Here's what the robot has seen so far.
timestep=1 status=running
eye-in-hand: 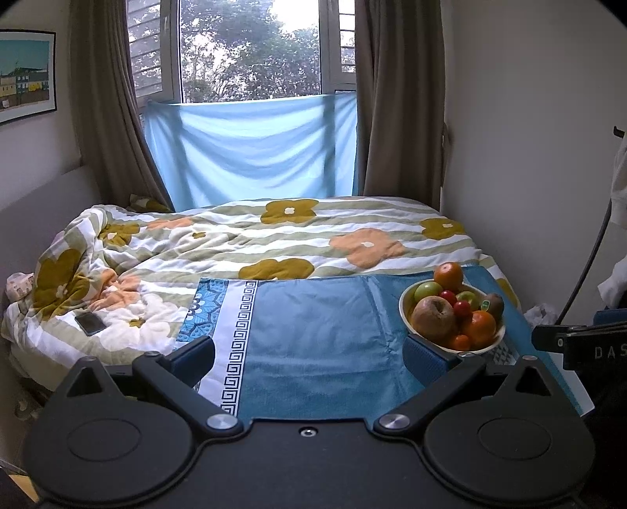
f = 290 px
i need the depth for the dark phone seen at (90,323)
756mm
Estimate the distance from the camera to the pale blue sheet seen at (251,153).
1656mm
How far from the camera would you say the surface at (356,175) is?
1719mm
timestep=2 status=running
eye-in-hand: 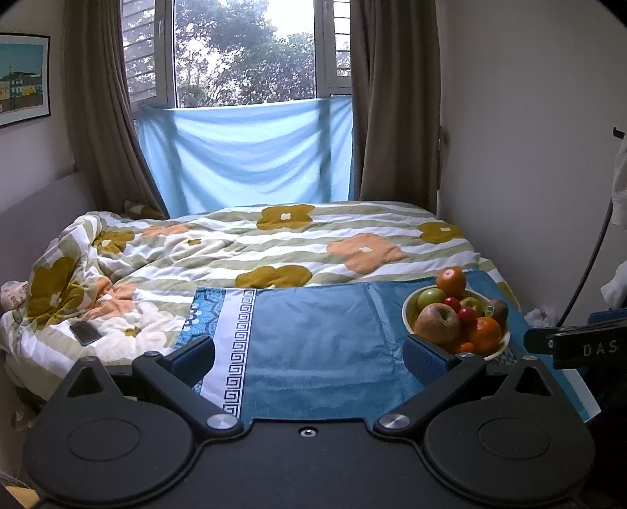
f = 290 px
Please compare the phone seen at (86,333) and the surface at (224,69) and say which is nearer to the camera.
the phone seen at (86,333)
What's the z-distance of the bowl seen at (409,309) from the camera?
496mm
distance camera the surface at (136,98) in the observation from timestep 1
1314mm
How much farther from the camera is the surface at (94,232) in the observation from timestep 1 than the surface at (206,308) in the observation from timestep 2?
402mm
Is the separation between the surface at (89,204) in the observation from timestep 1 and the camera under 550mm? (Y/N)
N
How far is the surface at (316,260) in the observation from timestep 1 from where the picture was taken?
1033mm
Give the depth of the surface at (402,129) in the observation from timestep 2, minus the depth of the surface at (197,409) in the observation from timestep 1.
1401mm
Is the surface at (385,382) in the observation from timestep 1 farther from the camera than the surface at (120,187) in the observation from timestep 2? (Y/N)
N
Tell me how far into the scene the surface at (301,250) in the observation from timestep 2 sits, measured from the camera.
1124mm
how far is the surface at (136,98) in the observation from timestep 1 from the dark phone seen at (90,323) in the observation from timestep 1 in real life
1388mm
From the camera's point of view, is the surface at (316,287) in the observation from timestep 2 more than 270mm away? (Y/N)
Y
